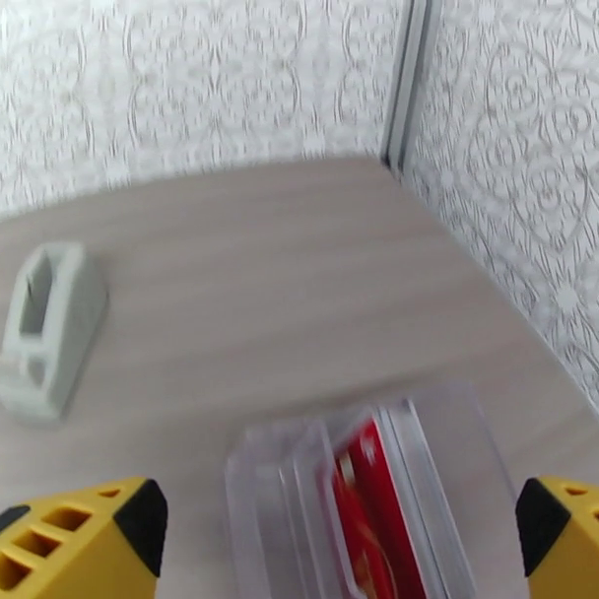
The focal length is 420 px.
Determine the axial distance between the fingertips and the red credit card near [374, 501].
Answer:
Around 29mm
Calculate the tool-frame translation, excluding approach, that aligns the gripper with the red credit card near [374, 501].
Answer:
Right by 6mm, down by 37mm
